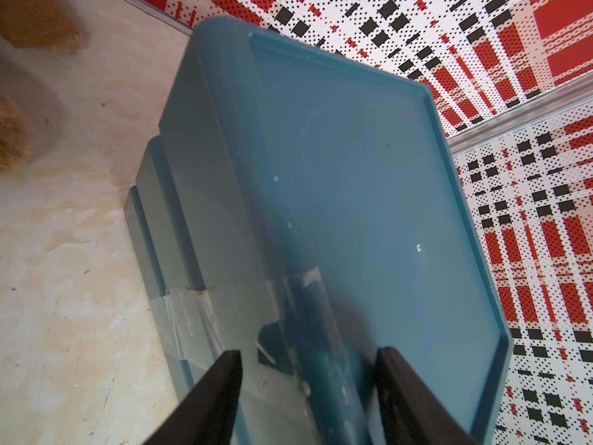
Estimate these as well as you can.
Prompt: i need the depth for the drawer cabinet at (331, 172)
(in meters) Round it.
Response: 0.10 meters.

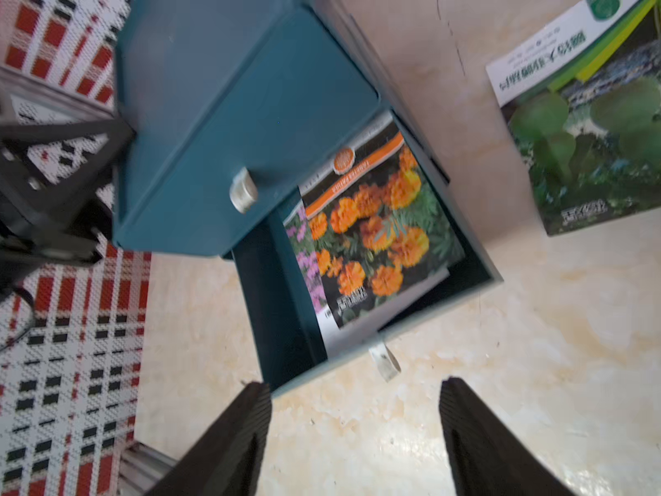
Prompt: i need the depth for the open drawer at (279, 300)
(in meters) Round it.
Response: 0.26 meters.

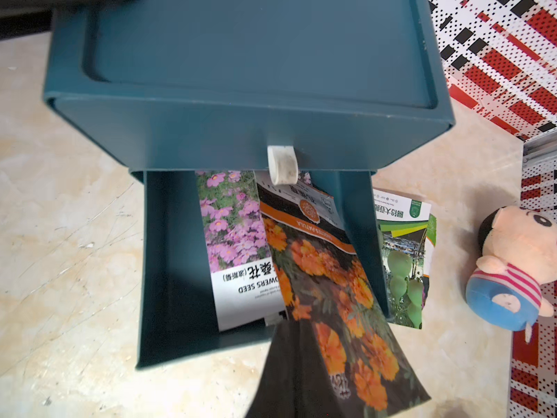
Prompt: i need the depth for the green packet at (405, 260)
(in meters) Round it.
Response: 0.35 meters.

